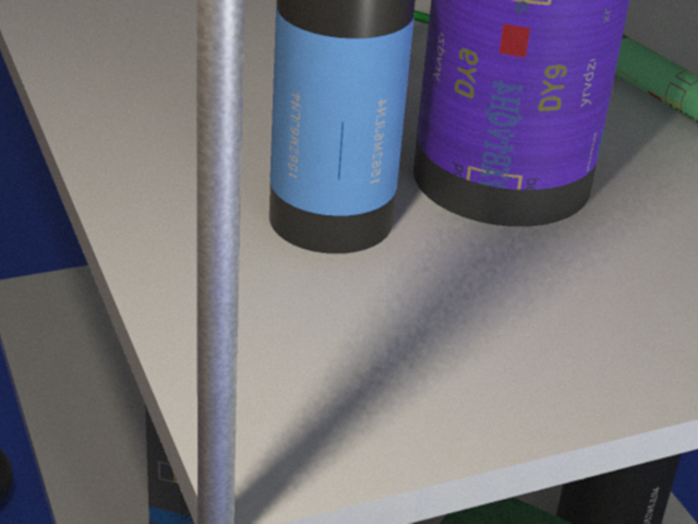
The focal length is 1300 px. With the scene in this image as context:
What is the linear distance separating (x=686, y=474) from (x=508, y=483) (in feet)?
1.394

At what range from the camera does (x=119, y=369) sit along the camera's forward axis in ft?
2.525

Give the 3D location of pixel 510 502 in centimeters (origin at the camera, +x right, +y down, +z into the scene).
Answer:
(8.3, 12.3, 66.5)

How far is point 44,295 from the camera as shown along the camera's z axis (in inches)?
32.44

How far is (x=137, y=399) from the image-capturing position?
2.459 ft

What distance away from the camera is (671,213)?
0.460 meters

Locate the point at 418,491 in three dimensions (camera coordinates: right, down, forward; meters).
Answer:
(0.018, 0.060, 0.340)

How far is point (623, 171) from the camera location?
0.481 metres

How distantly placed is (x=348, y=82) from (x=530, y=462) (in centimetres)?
12.4

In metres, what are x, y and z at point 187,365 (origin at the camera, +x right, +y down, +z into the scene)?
(-0.047, 0.030, 0.374)

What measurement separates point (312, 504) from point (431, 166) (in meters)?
0.156

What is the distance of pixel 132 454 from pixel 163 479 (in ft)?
0.448

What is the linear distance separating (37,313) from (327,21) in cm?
47.9

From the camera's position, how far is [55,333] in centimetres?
79.3

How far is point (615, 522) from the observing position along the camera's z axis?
646 mm

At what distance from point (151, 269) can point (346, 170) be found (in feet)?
0.227

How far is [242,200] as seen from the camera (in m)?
0.448

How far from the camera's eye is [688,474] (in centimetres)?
74.5
